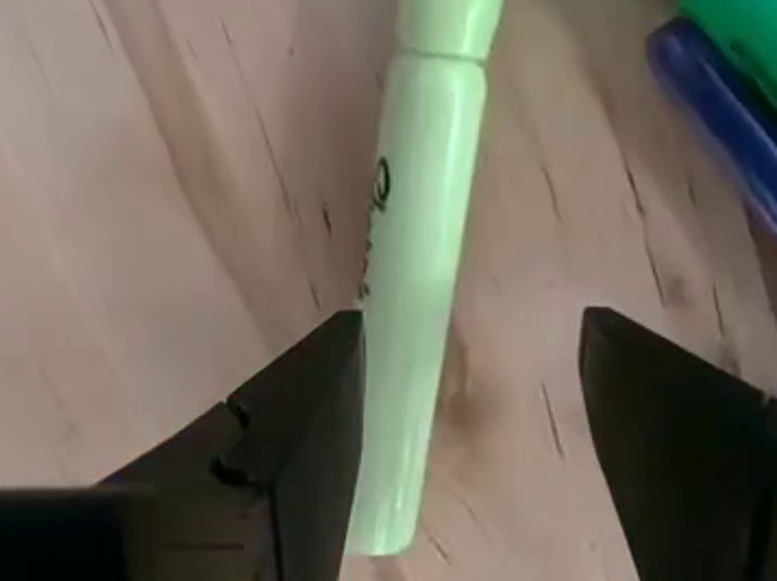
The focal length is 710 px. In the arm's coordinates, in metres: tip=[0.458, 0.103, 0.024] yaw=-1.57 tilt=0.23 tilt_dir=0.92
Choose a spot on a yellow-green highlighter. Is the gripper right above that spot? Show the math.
Yellow-green highlighter: pixel (429, 170)
Going straight down, the gripper lands at: (496, 289)
Error right in the image ≈ -0.009 m
Error up in the image ≈ 0.026 m
Image right, in the arm's axes = (cos(yaw), sin(yaw)) = (cos(-1.57), sin(-1.57)) = (0.001, -1.000)
Image up, in the arm's axes = (-sin(yaw), cos(yaw)) = (1.000, 0.001)
Move = error right × image right + error up × image up = -0.009 × (0.001, -1.000) + 0.026 × (1.000, 0.001) = (0.026, 0.009) m
New position = tip + move = (0.458, 0.103) + (0.026, 0.009) = (0.484, 0.112) m
Length of the move = √(0.026² + 0.009²) = 0.028 m
Lined up (within 0.02 m)? 0.028 ≥ 0.02, so no
